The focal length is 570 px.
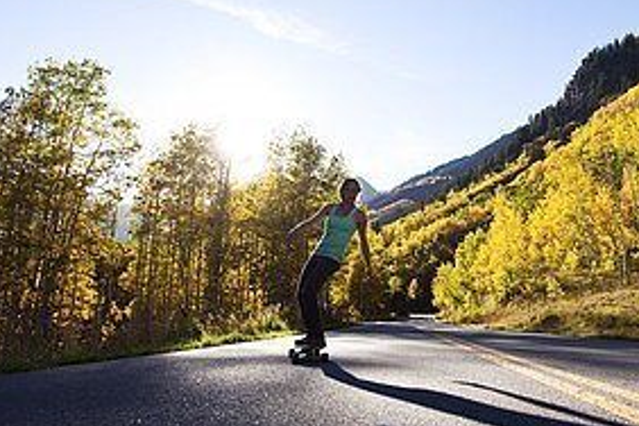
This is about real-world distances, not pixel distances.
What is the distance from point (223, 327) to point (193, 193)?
1927cm

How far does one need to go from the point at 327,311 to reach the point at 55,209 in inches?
635

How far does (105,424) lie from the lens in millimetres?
3540

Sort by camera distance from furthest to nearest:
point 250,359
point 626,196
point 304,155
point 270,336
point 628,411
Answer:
1. point 626,196
2. point 304,155
3. point 270,336
4. point 250,359
5. point 628,411

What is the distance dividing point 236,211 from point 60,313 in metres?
9.81

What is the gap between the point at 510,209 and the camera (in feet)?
191

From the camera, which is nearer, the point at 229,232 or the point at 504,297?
the point at 229,232

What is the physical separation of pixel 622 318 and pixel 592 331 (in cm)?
121

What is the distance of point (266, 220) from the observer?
32.2 m

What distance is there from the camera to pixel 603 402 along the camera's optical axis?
3637 millimetres

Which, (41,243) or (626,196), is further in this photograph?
(626,196)

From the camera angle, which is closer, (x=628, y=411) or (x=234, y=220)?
(x=628, y=411)

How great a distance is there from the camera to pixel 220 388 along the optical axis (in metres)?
4.82

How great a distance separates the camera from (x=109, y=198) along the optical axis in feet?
83.9

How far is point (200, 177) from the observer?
34.7 meters

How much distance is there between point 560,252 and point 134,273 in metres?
31.3

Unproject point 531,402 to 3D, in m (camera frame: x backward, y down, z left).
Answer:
(-3.83, 1.32, -1.48)

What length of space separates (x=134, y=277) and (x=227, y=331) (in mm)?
24621

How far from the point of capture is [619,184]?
43934mm

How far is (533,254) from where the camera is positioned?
157 ft

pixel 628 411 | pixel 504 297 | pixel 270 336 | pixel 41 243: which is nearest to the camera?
pixel 628 411

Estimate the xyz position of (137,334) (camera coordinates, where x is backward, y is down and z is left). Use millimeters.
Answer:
(-15978, 2960, 4273)

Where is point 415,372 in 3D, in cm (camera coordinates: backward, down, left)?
(-582, 161, -101)
